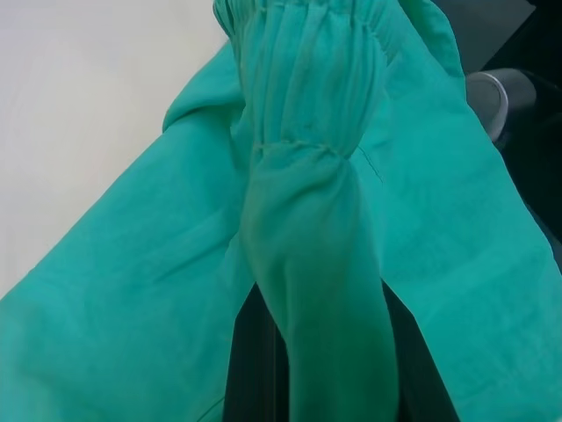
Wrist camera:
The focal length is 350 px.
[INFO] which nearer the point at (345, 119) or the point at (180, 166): The point at (345, 119)
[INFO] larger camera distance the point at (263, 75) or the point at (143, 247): The point at (143, 247)
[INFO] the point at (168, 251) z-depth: 0.136 meters
